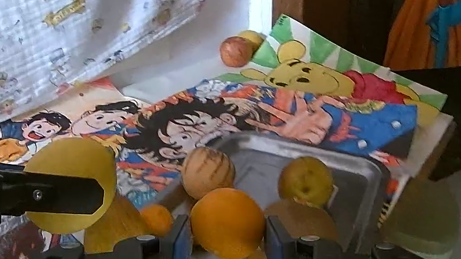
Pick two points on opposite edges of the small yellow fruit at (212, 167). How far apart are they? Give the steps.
Physical span ≈ 5.1 cm
Opposite edges: (182, 179), (231, 160)
Apparent span = sqrt((231 - 182)^2 + (179 - 160)^2) = 53 px
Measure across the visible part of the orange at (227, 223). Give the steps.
Physical span ≈ 3.1 cm
Opposite edges: (202, 197), (254, 250)
Apparent span = sqrt((254 - 202)^2 + (250 - 197)^2) = 74 px
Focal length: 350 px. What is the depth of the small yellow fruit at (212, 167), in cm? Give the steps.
Distance from the camera = focal length * physical span / apparent span = 350 * 5.1 / 53 = 33.7 cm
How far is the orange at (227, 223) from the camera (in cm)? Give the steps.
Distance from the camera = focal length * physical span / apparent span = 350 * 3.1 / 74 = 14.7 cm
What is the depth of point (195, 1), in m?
0.617
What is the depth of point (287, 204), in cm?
26.8
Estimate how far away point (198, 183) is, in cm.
32.5
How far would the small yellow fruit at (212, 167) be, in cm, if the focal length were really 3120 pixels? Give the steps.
Distance from the camera = focal length * physical span / apparent span = 3120 * 5.1 / 53 = 300.2 cm
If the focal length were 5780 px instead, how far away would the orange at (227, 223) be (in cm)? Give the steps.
Distance from the camera = focal length * physical span / apparent span = 5780 * 3.1 / 74 = 242.1 cm
